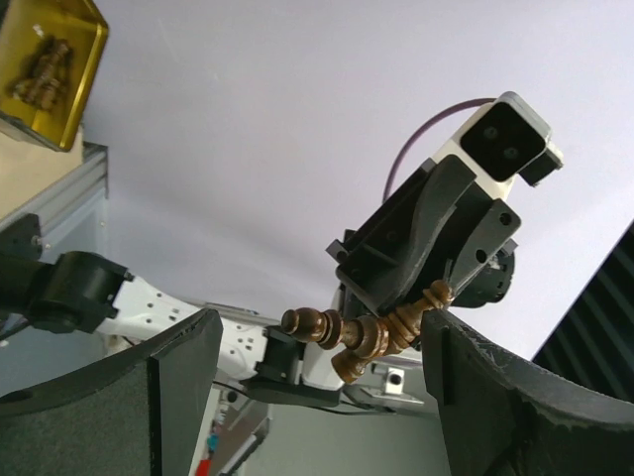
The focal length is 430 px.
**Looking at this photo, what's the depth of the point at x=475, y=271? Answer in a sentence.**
The point at x=475, y=271 appears at a camera distance of 0.224 meters.

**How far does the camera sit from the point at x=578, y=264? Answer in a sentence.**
Seen from the camera, the point at x=578, y=264 lies at a depth of 0.800 meters.

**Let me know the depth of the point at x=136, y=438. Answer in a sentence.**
The point at x=136, y=438 lies at roughly 0.088 meters from the camera.

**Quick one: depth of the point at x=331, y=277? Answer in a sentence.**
Relative to the camera, the point at x=331, y=277 sits at a depth of 0.845 meters.

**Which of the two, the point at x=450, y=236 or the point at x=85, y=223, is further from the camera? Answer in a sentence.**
Comparing the point at x=85, y=223 and the point at x=450, y=236, the more distant object is the point at x=85, y=223.

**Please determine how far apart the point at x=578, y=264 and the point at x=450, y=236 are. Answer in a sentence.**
The point at x=578, y=264 and the point at x=450, y=236 sit about 0.708 meters from each other.

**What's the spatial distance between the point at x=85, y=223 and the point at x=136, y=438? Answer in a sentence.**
A string stretched from the point at x=85, y=223 to the point at x=136, y=438 would measure 0.725 meters.

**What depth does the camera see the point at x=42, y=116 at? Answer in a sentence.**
Measured from the camera, the point at x=42, y=116 is 0.539 meters away.

